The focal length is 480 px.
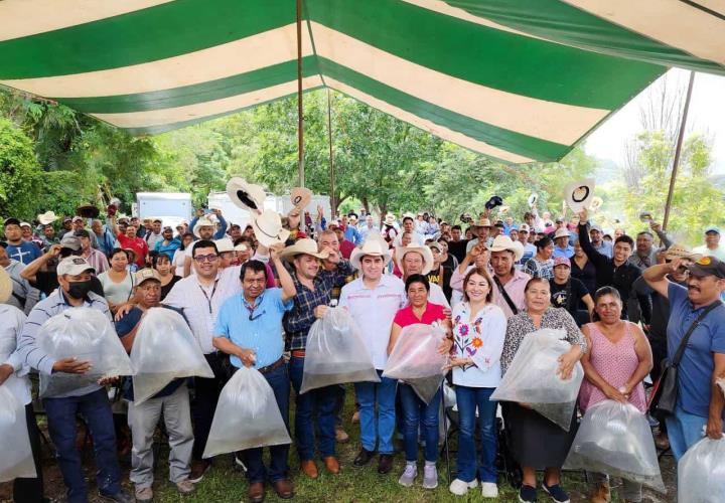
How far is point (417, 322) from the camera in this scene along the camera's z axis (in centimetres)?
333

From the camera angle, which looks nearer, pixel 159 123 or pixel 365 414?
pixel 365 414

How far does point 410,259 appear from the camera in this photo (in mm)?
3916

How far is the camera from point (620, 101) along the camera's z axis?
4.50 m

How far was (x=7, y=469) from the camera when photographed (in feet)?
8.16

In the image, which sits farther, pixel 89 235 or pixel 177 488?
pixel 89 235

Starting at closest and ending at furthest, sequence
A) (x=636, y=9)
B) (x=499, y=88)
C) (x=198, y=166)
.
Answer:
(x=636, y=9)
(x=499, y=88)
(x=198, y=166)

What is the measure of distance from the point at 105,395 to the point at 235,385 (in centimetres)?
91

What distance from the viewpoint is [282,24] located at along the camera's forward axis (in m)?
5.38

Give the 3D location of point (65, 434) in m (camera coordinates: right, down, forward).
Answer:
(-1.79, 1.10, 2.91)

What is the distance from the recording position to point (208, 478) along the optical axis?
11.5 ft

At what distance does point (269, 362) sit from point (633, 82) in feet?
12.4

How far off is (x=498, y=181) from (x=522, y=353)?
59.9ft

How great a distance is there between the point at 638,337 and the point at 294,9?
444cm

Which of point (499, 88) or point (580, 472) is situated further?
point (499, 88)

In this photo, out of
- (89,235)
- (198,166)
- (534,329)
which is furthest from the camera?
(198,166)

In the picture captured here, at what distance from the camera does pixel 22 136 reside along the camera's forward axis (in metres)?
10.3

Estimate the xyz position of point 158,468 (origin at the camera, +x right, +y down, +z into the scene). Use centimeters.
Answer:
(-152, 162, 360)

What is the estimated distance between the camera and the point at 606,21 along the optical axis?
2.57m

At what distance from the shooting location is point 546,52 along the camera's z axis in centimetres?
409

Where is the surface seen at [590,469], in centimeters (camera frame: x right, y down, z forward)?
(133, 127, 281)

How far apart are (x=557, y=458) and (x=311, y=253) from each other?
82.0 inches

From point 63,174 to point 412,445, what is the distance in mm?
12182
